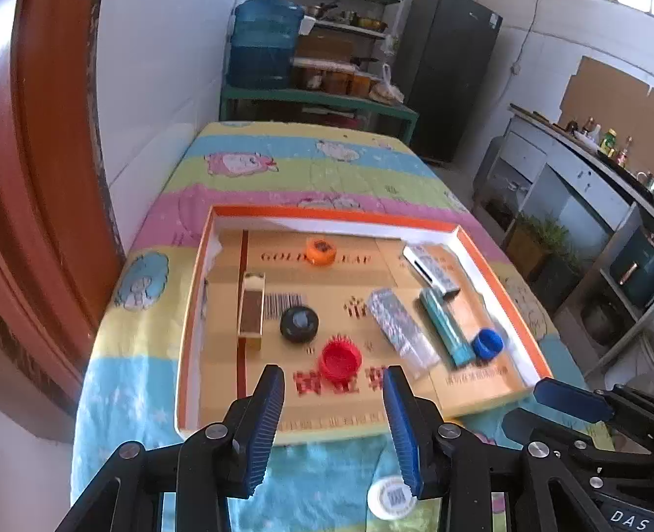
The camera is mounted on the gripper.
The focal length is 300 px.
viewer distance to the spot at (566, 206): 1.27 m.
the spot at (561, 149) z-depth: 1.00 m.
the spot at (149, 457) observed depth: 0.06 m.
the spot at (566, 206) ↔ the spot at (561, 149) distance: 0.43 m.
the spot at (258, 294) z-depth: 0.23 m.
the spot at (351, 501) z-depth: 0.15 m.
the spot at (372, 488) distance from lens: 0.15 m.
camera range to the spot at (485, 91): 1.99 m.
